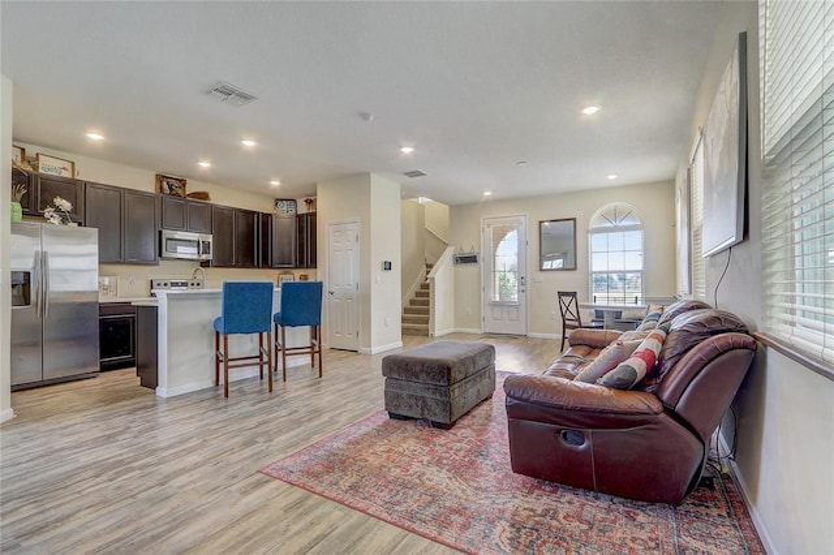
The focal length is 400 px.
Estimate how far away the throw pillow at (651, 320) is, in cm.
315.0
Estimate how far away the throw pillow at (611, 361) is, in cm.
209.4
